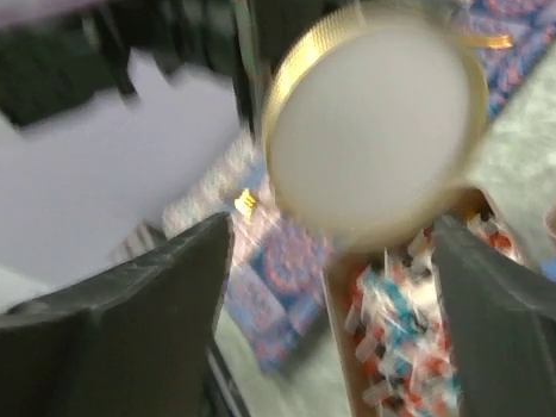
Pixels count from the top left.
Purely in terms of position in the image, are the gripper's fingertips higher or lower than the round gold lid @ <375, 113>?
lower
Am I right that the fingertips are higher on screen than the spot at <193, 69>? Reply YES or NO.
NO
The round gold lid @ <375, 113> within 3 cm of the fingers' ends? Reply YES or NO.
NO
